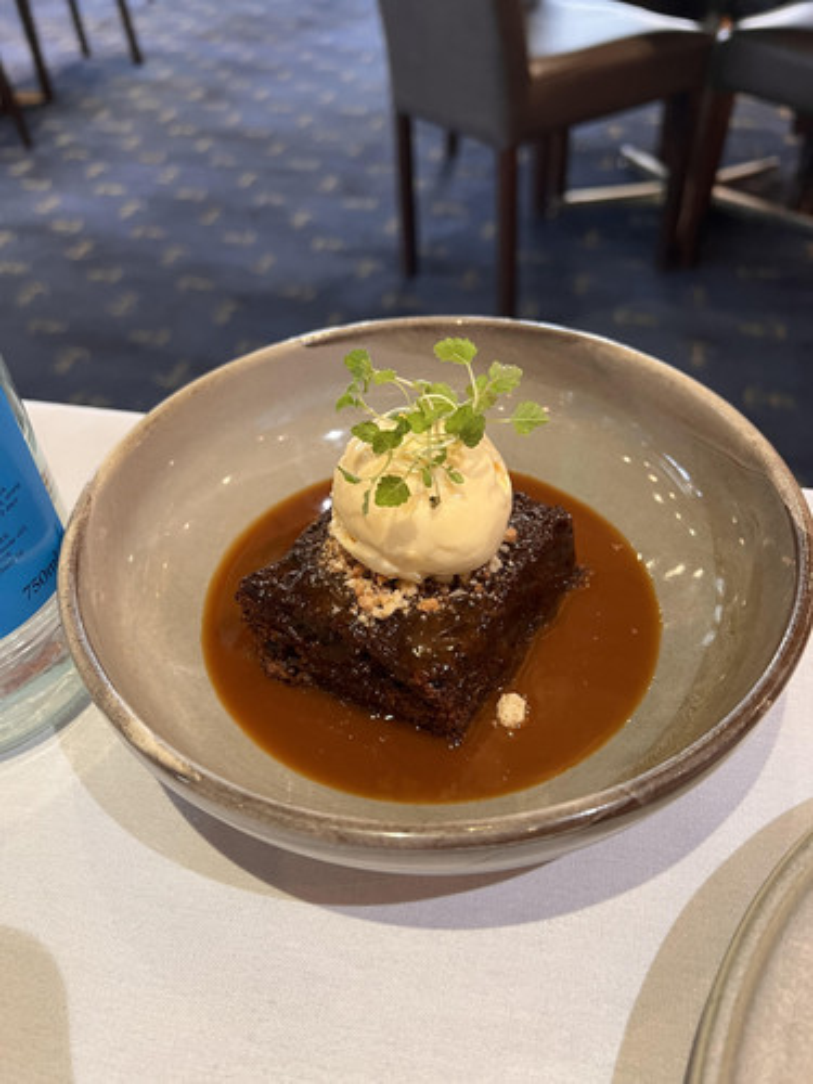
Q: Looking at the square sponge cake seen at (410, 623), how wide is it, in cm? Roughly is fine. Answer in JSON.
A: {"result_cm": 7}
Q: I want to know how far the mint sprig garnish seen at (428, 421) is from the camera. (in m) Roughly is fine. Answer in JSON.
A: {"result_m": 0.38}
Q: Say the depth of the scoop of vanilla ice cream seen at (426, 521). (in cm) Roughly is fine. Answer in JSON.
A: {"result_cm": 38}
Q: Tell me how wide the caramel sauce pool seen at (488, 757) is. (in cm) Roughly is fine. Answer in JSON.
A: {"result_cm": 12}
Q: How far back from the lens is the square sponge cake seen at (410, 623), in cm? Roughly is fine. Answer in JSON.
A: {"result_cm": 38}
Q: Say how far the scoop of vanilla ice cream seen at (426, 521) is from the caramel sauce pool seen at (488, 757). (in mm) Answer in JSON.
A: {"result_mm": 67}
